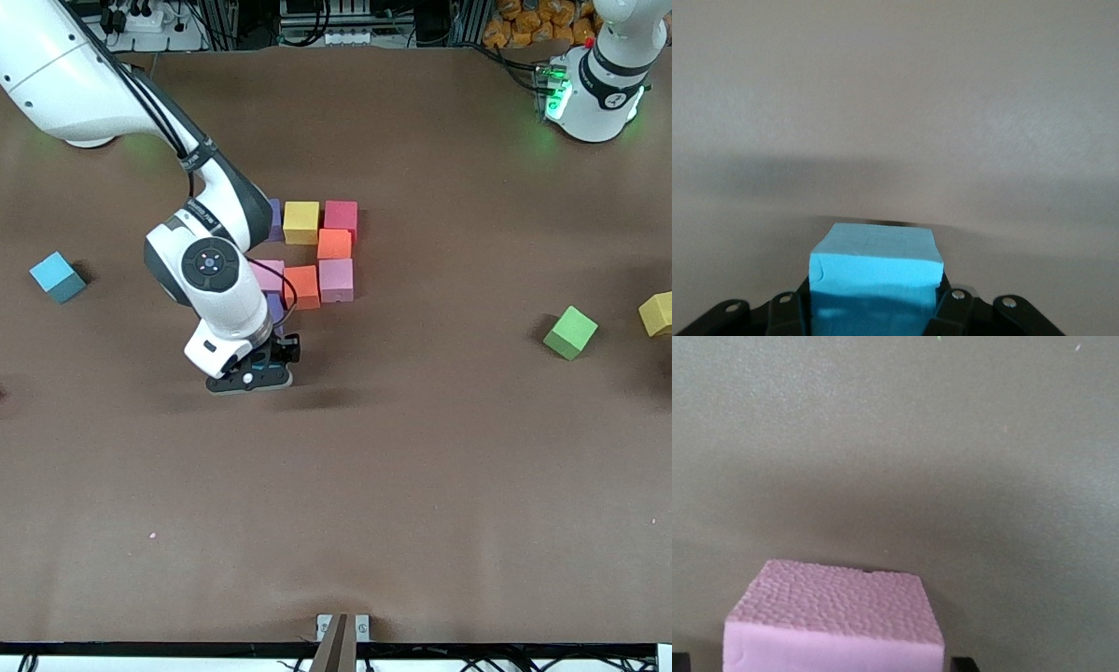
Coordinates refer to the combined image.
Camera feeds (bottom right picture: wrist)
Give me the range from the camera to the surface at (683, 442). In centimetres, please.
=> Roughly 16.2 cm.
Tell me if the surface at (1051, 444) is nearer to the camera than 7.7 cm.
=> No.
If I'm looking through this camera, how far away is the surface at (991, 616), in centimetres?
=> Roughly 18.3 cm.
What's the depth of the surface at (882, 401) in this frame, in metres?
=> Roughly 0.167 m.
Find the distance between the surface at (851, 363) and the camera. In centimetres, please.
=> Roughly 16.4 cm.
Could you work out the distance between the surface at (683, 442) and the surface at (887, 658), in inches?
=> Roughly 4.4 in.
